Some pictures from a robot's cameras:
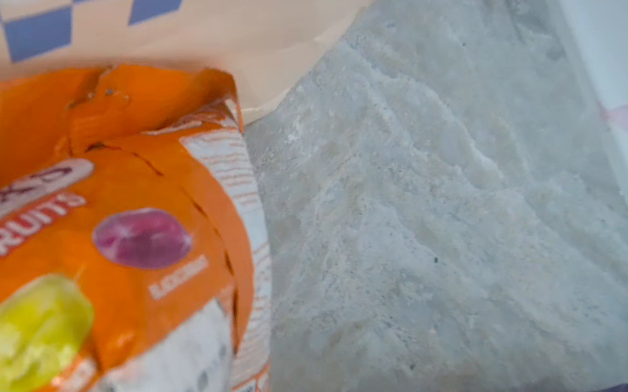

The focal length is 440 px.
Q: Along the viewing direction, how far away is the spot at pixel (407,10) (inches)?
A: 11.0 inches.
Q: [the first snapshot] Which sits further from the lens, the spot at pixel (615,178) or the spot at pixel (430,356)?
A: the spot at pixel (615,178)
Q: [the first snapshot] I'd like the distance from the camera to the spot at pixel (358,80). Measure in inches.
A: The spot at pixel (358,80) sits about 10.0 inches away.
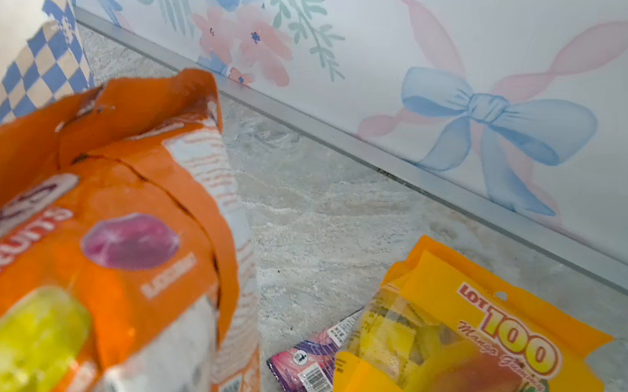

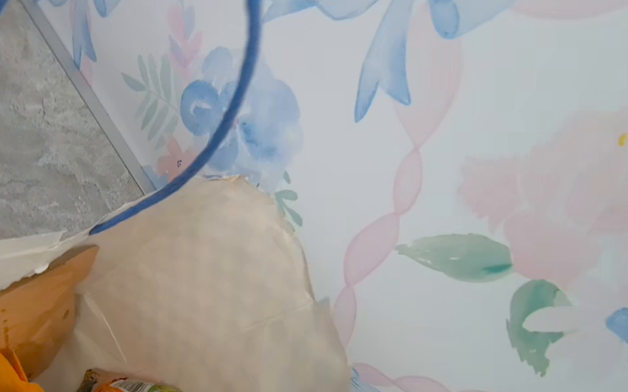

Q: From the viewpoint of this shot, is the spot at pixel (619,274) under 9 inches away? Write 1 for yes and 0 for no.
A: 0
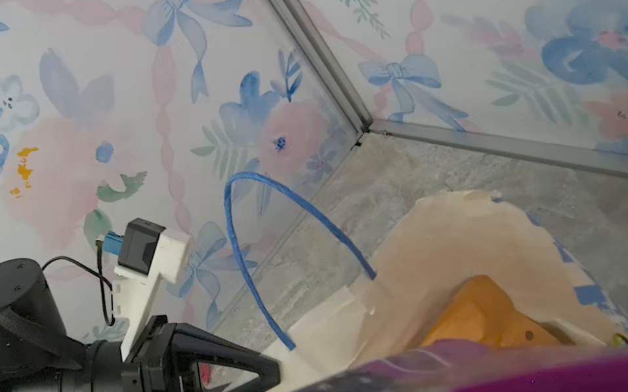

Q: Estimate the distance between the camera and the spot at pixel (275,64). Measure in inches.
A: 31.1 inches or so.
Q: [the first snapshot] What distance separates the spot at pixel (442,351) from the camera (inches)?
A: I'd say 10.1 inches.
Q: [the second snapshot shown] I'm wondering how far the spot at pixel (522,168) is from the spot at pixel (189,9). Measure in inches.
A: ~15.4 inches
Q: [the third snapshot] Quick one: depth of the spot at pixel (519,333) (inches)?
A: Estimated at 18.8 inches.
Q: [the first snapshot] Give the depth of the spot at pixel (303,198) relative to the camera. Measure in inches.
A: Around 8.9 inches.
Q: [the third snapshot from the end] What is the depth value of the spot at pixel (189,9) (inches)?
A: It's roughly 21.5 inches from the lens.
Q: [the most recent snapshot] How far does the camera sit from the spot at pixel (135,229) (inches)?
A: About 11.4 inches.
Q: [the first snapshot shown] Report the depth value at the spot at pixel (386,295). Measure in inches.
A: The spot at pixel (386,295) sits about 9.5 inches away.
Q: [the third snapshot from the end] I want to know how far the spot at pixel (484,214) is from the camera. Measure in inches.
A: It's about 19.7 inches away.
